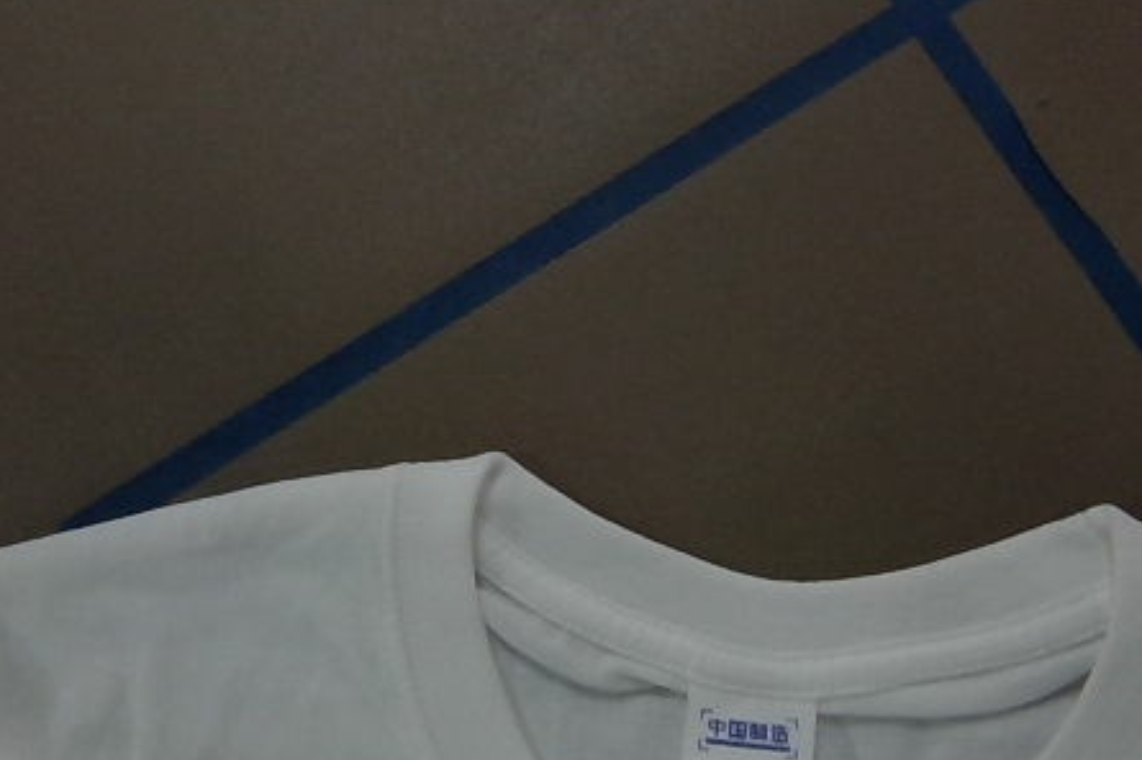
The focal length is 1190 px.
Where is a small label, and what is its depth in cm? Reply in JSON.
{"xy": [750, 753], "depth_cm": 27.5}
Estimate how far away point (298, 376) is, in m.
0.296
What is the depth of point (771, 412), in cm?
29.2
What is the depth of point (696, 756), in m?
0.274
